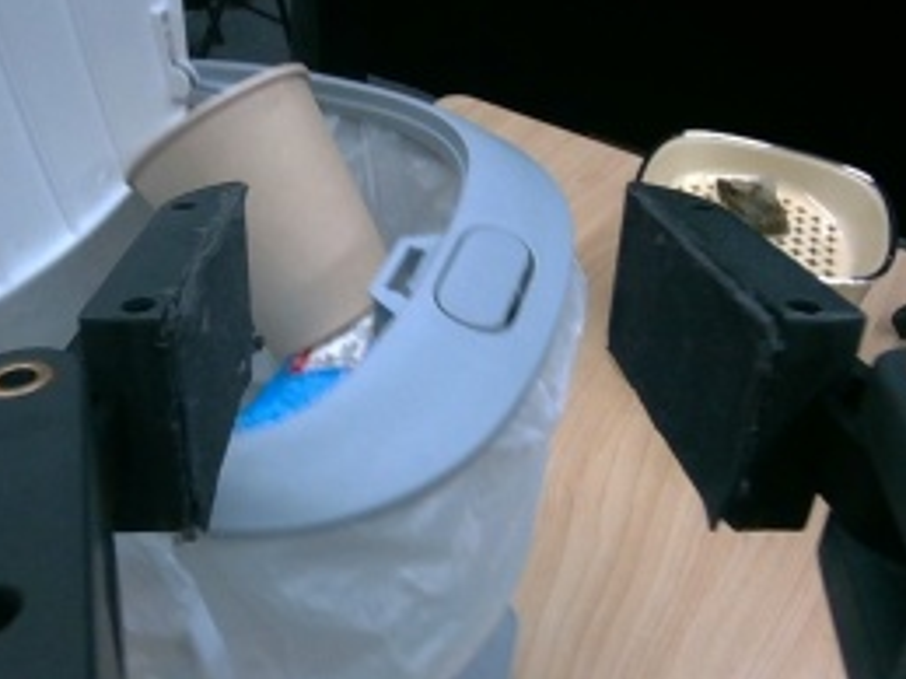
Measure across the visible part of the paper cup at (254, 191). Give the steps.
True size ≈ 8.5 cm
Opposite edges: (203, 102), (335, 333)
Size in pixels = √((335 − 203)² + (333 − 102)²) = 266 px
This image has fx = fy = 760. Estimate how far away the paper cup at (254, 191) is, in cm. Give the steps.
Distance from the camera = focal length × true size / size in pixels = 760 × 8.5 / 266 = 24.3 cm
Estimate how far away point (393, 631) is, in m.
0.166
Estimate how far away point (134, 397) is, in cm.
7.9
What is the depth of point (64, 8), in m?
0.238
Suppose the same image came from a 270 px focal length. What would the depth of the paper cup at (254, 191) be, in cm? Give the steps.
Distance from the camera = focal length × true size / size in pixels = 270 × 8.5 / 266 = 8.6 cm
